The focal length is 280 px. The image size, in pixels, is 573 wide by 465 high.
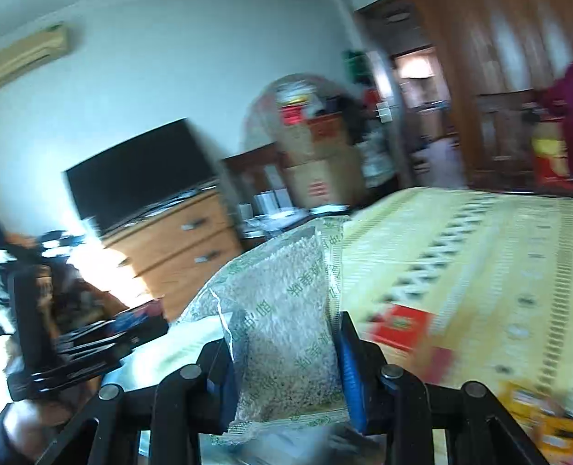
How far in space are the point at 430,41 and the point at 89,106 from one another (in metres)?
2.29

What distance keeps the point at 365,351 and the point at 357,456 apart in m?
0.29

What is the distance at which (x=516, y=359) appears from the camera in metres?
0.34

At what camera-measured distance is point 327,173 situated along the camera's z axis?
1685 millimetres

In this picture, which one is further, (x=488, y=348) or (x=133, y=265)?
(x=133, y=265)

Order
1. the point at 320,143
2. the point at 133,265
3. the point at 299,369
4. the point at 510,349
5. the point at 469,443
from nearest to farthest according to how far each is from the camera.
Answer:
the point at 469,443 < the point at 299,369 < the point at 510,349 < the point at 133,265 < the point at 320,143

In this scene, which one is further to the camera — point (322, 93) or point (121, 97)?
point (322, 93)

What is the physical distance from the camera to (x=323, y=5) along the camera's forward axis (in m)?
2.17

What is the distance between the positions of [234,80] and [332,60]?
1062mm

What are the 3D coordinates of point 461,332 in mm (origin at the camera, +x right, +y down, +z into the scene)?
(347, 194, 453)

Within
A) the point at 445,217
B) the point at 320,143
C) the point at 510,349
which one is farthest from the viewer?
the point at 320,143

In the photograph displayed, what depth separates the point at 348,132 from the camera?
6.354 ft

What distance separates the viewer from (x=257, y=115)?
73.61 inches

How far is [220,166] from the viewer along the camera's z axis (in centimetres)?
175.0

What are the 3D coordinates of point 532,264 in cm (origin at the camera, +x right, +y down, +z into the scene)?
(62.9, 7.2, 51.4)

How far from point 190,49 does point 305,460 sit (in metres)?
2.17

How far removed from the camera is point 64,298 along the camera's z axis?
1012 mm

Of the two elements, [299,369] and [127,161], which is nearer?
[299,369]

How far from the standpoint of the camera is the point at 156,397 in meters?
0.07

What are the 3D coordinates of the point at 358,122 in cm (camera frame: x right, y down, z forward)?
(55.4, -86.1, 201.8)

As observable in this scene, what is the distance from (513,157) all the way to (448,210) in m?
0.99

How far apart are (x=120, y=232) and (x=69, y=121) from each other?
0.87 m

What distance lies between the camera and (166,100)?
1.56 m
